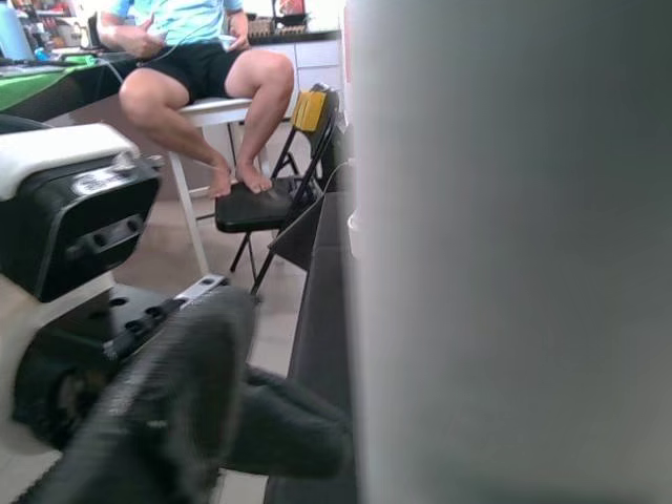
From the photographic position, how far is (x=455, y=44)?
54 millimetres

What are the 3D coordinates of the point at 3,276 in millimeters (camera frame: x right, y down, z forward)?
(-94, 8, 120)

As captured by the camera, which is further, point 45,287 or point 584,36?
point 45,287

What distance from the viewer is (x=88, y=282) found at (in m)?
0.14

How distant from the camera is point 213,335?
78 mm

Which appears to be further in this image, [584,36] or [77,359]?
[77,359]

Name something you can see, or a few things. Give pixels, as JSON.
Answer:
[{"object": "seated person", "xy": [201, 63]}, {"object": "leg", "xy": [266, 110]}, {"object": "black folding chair", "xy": [267, 201]}]

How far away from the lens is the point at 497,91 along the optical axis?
66 millimetres

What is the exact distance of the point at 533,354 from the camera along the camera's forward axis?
55mm

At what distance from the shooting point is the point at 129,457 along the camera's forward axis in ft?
0.20

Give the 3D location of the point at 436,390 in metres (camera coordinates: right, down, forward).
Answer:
(0.014, 0.021, 0.061)

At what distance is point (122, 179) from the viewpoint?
12.7cm

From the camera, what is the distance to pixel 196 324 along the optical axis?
78 millimetres

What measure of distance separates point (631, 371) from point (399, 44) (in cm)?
5.3

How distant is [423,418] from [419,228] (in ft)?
0.09

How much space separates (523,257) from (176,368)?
0.06 meters

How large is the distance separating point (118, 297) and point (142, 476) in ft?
0.34

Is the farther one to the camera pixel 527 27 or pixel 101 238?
pixel 101 238
